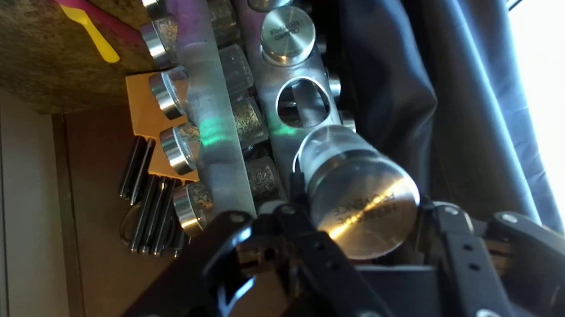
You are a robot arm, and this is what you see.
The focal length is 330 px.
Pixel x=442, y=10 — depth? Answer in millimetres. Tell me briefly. 344 mm or so.
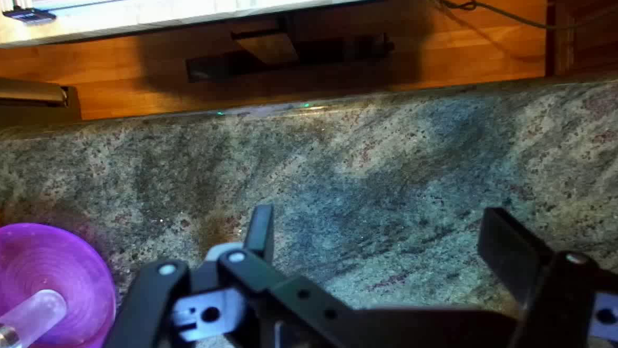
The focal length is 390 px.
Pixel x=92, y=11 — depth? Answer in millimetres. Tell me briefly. 451 mm or so.
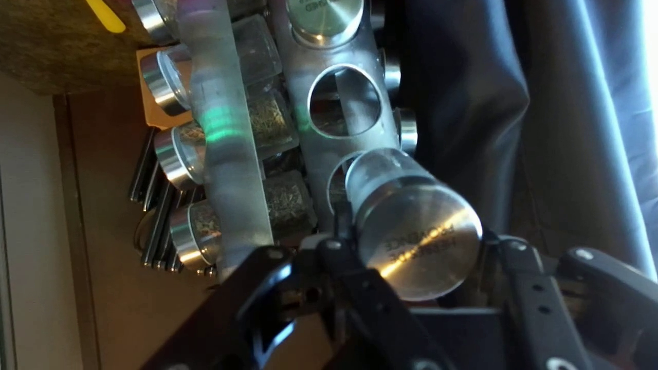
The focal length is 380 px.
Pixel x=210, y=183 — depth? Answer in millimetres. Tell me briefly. 213 mm or so.
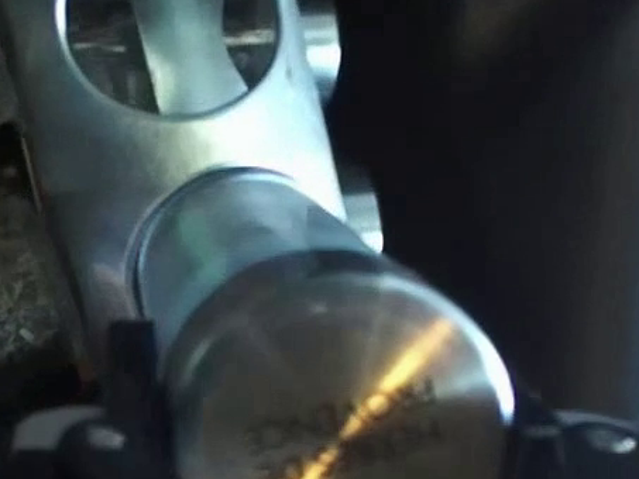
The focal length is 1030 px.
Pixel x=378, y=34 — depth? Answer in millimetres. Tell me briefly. 367 mm or so.
